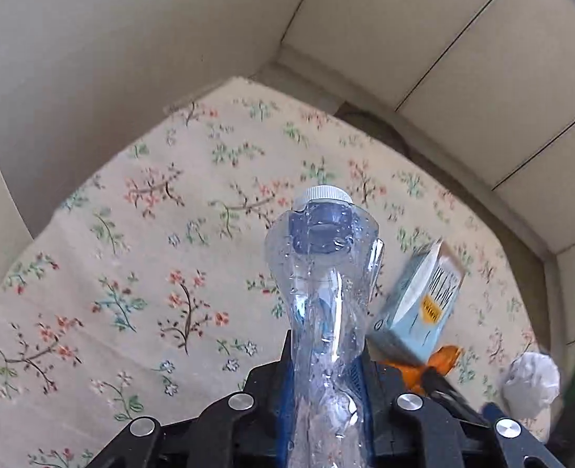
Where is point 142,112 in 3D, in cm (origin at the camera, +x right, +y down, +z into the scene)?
(-24.8, -20.7, 48.1)

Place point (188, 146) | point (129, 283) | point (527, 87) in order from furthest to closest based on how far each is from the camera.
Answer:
1. point (527, 87)
2. point (188, 146)
3. point (129, 283)

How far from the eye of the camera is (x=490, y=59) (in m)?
0.612

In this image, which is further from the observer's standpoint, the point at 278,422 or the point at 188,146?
the point at 188,146

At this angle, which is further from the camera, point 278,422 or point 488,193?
point 488,193

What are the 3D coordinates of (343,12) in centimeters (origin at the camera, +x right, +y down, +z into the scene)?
(12.5, -59.0, 70.4)

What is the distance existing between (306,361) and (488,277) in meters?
0.363

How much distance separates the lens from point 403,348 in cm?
22.7

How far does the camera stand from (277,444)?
64 millimetres

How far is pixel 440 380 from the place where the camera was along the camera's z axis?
186mm

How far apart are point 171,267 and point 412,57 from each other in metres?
0.800

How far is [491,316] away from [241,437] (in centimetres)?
36.9

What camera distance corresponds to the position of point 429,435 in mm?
57

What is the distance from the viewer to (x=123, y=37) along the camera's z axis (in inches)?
12.49

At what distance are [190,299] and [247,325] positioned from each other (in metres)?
0.045

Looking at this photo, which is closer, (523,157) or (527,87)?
(527,87)

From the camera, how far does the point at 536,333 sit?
0.752m

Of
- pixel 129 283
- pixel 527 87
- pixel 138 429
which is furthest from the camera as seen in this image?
pixel 527 87

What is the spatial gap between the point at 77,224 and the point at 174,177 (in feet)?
0.305

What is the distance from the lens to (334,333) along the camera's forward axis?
94 millimetres

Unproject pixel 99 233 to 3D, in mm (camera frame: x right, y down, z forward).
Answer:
(-144, -3, 217)

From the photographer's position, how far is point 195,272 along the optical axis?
0.763ft

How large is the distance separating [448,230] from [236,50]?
594mm
